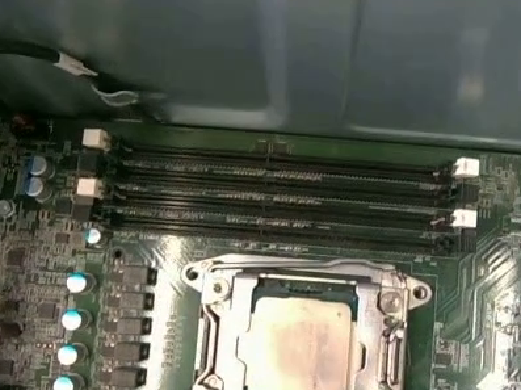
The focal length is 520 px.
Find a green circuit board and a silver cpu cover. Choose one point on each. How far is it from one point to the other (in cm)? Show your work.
Green circuit board: pixel (520, 340), depth ≈ 21.3 cm
Silver cpu cover: pixel (301, 364), depth ≈ 20.4 cm
Difference across the image ≈ 9.0 cm
Depth difference = 21.3 − 20.4 = 0.9 cm
Total distance = √(difference across the image² + depth difference²) = √(9.0² + 0.9²) = 9.0 cm
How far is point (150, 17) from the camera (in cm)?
15.0
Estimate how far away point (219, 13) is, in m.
0.14
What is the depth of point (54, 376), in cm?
21.0
